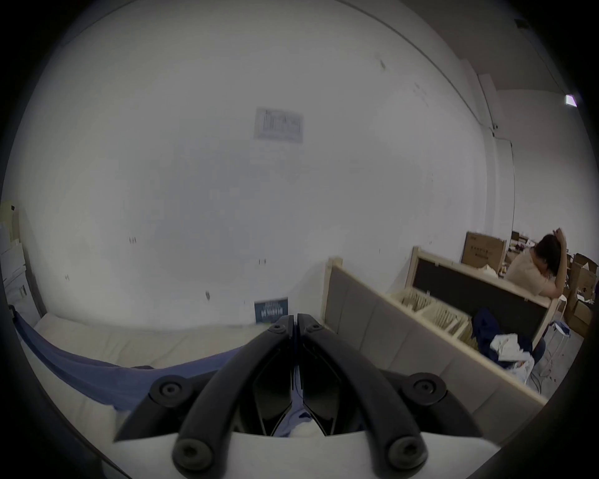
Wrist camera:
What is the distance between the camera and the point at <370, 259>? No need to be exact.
105cm

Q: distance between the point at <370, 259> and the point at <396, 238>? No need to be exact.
27cm

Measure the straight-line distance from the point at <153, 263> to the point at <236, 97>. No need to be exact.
82cm

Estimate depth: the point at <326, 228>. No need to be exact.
88cm

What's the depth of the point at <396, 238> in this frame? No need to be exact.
111cm

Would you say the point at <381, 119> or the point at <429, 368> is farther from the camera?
the point at <381, 119>

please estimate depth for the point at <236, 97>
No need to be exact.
58cm

